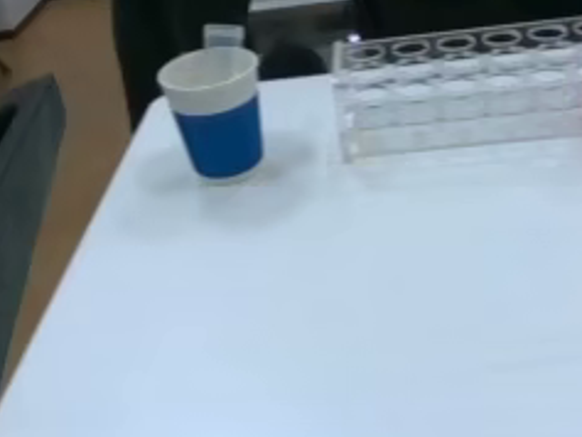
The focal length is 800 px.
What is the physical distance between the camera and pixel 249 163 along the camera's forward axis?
24.95 inches

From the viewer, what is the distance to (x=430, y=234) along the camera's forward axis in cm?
54.3

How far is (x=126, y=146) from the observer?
2279mm

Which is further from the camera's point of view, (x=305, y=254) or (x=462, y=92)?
(x=462, y=92)

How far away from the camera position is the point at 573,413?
0.407 metres

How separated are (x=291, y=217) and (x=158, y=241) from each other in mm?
98

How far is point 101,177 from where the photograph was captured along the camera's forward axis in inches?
84.12

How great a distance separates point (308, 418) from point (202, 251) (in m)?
0.174

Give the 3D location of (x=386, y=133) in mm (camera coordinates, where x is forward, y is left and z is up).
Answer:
(635, -78, 69)

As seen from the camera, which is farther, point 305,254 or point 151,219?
point 151,219

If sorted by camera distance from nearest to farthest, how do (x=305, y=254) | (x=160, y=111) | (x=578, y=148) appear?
(x=305, y=254) < (x=578, y=148) < (x=160, y=111)

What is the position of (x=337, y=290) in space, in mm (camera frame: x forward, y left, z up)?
(511, -30, -45)

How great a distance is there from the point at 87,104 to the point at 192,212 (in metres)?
2.053

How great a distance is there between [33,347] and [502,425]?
28.9 cm

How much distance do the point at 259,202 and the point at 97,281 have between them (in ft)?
0.433

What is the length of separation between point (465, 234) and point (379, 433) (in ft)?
0.559

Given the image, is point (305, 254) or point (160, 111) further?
point (160, 111)

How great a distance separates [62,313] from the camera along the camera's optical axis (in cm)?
53.7

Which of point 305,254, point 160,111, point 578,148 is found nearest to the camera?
point 305,254

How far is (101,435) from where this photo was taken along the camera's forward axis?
0.448m

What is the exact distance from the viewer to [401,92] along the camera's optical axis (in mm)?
616

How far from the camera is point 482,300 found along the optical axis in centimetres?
48.4

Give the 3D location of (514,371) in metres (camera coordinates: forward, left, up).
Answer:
(0.435, -0.121, -0.082)
